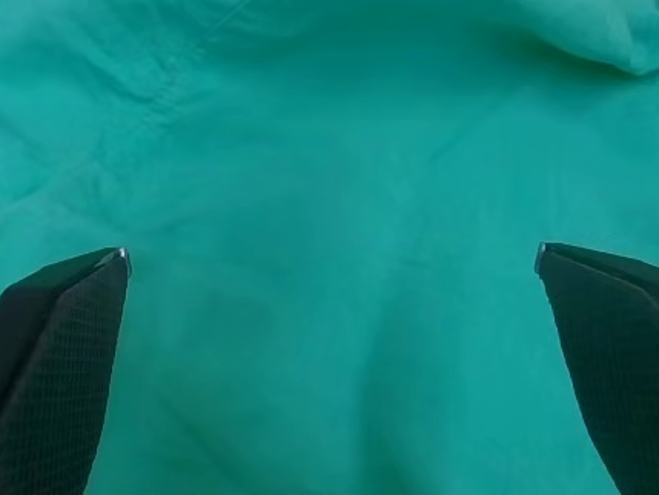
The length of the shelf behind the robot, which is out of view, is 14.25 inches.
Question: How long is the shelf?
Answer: 14.25 inches

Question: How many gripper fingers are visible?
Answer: Two gripper fingers are visible.

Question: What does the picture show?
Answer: Two dark, textured gripper fingers reach in from the left and right edges over a wrinkled teal-green fabric surface.

Question: Which is farther out, the point at [432, 137] or the point at [312, 279]?
Answer: The point at [432, 137], by depth.

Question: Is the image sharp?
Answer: No, it looks rather soft and slightly blurry.

Question: Of the two, the point at [647, 71] and the point at [9, 378], which one is farther back?
Answer: It's the point at [647, 71].

Question: Which has more distance from the camera: the cloth near [335, 119] or the point at [444, 406]?
Answer: the cloth near [335, 119]

